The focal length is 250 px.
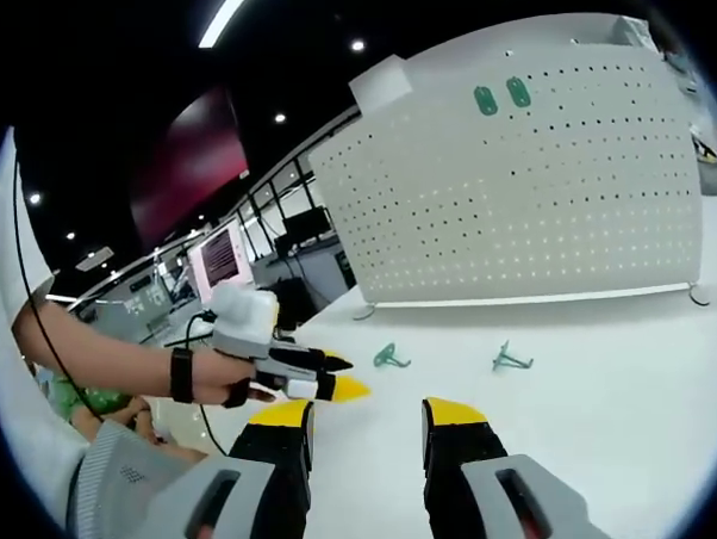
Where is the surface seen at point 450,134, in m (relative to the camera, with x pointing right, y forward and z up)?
(0.133, 0.315, 0.202)

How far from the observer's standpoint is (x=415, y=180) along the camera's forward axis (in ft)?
1.268

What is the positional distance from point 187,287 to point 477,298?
188.14 inches

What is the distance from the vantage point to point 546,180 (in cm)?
25.7

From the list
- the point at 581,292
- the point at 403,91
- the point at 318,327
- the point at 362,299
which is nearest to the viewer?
the point at 581,292

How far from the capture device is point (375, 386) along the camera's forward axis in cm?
31.1

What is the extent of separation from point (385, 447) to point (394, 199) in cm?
37.4

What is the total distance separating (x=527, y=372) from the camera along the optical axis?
0.220m

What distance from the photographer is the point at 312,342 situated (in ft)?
1.682

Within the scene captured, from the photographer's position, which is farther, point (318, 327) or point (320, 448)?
point (318, 327)

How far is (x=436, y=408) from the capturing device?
0.089m

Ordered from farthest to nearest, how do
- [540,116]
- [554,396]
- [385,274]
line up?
[385,274] > [540,116] > [554,396]

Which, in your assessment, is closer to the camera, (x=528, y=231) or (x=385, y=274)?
(x=528, y=231)

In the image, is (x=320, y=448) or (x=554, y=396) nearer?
(x=554, y=396)

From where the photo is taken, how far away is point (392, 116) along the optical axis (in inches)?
13.94

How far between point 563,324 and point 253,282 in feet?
2.525

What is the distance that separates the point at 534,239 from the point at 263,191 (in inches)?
229.40

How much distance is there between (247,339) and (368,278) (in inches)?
13.63

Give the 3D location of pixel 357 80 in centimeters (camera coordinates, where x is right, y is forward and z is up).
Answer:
(-3.0, 239.1, 226.6)

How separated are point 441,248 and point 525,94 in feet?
0.949

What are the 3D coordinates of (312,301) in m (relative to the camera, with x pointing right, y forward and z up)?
(-0.490, 2.643, -0.334)

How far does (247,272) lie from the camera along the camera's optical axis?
2.403ft

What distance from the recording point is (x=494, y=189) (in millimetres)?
312
